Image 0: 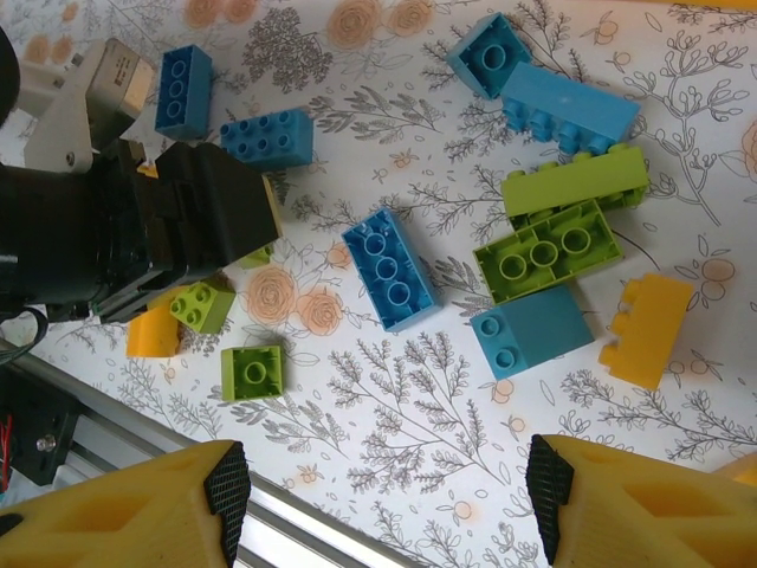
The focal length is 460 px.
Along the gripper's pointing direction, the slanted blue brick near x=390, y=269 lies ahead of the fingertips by 17.3 cm.
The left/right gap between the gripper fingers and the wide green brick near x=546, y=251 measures 8.3 cm to the right.
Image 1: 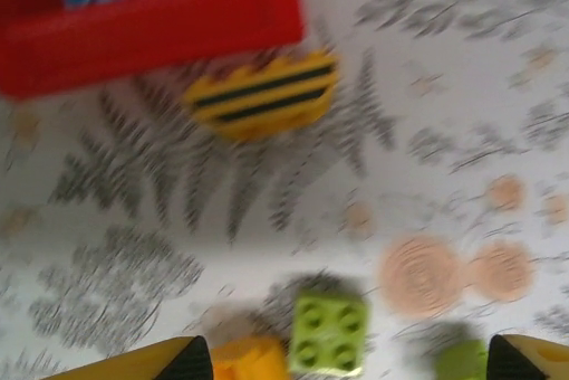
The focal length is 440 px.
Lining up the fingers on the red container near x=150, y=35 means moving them 7.5 cm to the left and 5.6 cm up.
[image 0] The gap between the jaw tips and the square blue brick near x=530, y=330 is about 13.9 cm.
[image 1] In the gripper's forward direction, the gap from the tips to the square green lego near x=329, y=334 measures 7.0 cm.
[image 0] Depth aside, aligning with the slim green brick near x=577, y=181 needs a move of 9.2 cm to the right and 2.4 cm up.
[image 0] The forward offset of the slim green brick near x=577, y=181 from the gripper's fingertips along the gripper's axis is 14.5 cm.
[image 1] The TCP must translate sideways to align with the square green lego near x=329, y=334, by 0.7 cm to the left.
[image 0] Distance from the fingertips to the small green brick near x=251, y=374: 21.1 cm.
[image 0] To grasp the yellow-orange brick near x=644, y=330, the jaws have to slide right.
